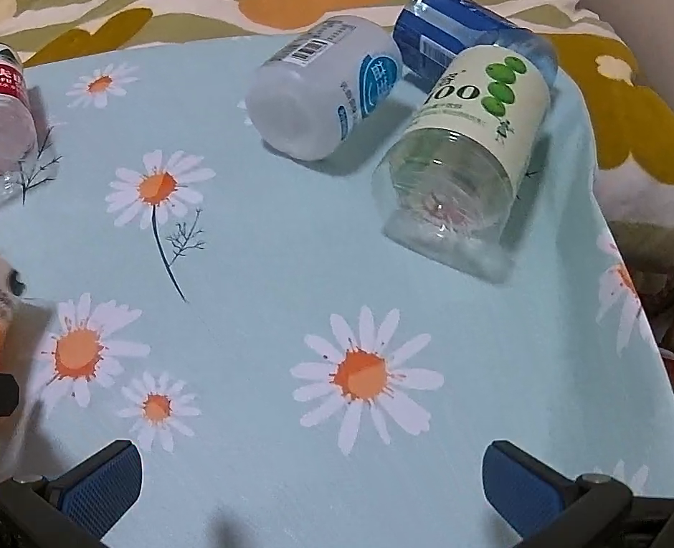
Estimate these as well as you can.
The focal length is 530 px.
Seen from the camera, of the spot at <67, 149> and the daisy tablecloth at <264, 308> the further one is the spot at <67, 149>.
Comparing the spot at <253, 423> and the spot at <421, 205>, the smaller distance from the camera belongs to the spot at <253, 423>.
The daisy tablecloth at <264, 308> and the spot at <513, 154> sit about 131 millimetres from each other.
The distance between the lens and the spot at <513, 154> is 222 millimetres.
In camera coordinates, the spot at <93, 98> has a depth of 331 millimetres.
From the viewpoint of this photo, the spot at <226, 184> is 281 millimetres away.
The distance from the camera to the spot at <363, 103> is 266 millimetres.
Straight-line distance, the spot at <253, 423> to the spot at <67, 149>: 217 millimetres.
